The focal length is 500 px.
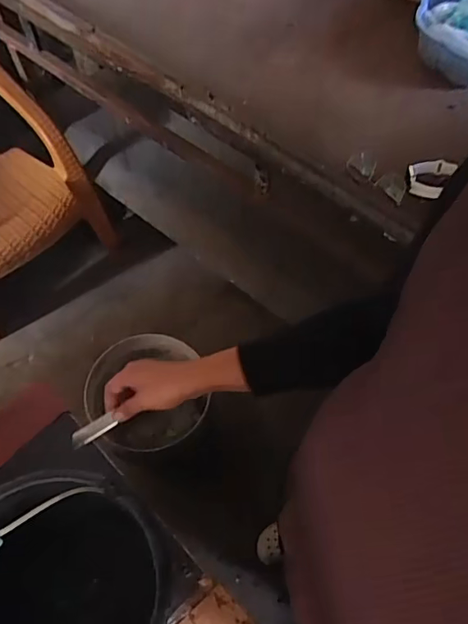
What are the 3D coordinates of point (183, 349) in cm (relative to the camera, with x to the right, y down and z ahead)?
(-13.0, 10.1, 127.0)

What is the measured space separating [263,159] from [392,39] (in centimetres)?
43.0

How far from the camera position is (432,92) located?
108.5 cm

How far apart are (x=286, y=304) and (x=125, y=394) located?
909 millimetres

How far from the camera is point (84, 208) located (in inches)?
62.60

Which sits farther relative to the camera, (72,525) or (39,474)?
(72,525)

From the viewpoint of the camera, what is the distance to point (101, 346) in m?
1.671

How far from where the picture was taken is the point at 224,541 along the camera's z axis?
1.287 metres

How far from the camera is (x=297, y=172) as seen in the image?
983mm

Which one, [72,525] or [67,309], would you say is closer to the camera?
[72,525]

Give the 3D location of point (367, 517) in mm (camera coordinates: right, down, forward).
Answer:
(92, 143, 327)

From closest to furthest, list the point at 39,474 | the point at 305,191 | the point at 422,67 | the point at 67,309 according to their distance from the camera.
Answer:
1. the point at 39,474
2. the point at 305,191
3. the point at 422,67
4. the point at 67,309

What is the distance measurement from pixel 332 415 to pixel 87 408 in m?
0.979

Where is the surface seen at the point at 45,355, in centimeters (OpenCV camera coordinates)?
(-62.1, 15.1, 162.6)

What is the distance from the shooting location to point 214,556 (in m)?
1.277

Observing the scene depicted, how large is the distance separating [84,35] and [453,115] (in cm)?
78.8

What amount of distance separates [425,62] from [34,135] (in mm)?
1084

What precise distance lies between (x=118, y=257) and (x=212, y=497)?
952 millimetres

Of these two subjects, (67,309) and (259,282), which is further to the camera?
(67,309)

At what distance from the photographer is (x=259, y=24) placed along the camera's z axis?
126.4cm

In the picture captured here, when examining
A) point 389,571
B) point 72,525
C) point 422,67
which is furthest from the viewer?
point 422,67

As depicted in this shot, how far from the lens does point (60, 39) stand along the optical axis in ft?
4.052

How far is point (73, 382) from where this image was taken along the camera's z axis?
5.429ft
